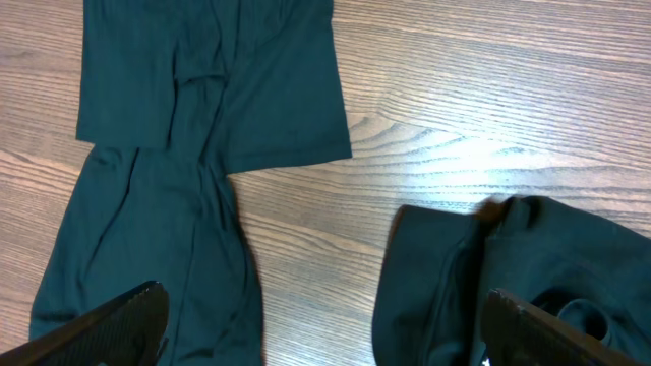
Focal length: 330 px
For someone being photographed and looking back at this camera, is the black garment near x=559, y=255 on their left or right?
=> left
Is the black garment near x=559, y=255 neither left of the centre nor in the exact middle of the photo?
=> yes
